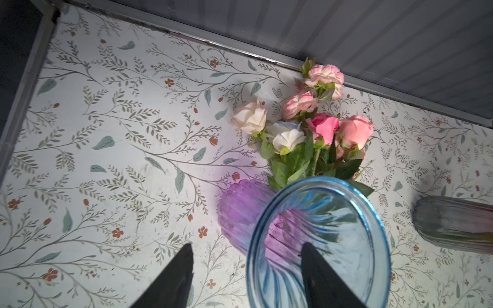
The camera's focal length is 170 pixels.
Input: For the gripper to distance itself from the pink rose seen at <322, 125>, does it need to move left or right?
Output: Left
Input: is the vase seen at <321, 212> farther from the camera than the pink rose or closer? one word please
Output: Closer
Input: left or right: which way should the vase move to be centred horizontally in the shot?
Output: Left
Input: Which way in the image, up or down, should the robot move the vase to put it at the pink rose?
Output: Up
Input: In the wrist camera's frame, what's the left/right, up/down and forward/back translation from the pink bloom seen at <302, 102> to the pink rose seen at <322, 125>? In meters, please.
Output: 0.022 m right, 0.046 m down, 0.034 m back
